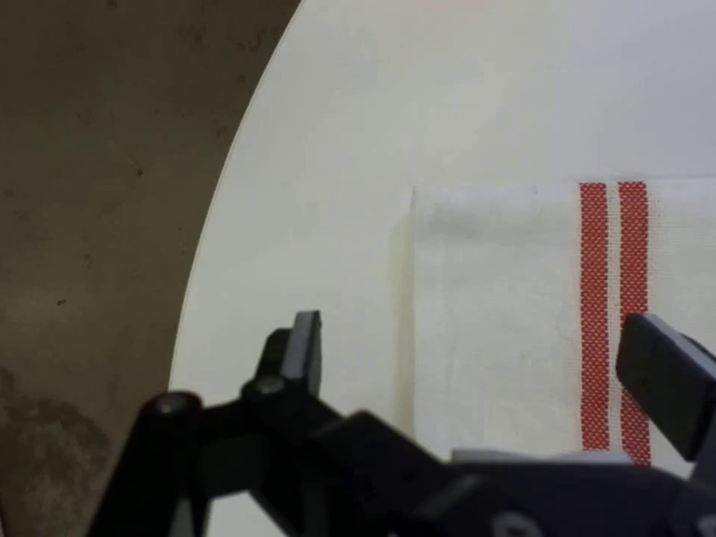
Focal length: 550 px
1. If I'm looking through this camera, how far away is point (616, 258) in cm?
22.2 centimetres
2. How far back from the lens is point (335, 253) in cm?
25.5 centimetres
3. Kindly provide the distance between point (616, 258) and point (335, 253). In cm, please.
12.1 centimetres
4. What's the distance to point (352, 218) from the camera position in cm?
25.4 centimetres
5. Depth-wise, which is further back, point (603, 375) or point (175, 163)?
point (175, 163)
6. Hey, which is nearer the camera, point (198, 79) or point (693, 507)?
point (693, 507)
